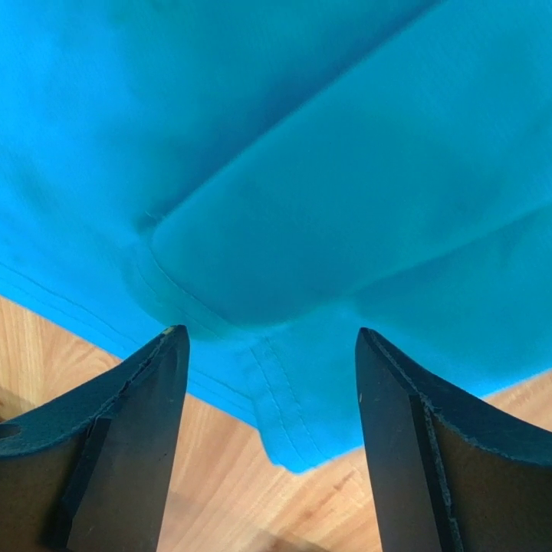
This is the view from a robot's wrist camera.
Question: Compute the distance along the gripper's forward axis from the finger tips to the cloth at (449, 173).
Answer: It's 1.5 centimeters.

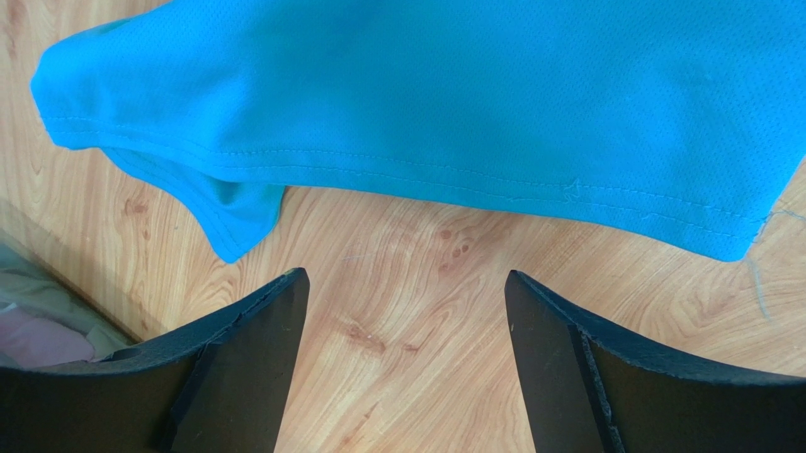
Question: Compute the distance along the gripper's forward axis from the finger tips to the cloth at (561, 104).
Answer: It's 4.3 centimeters.

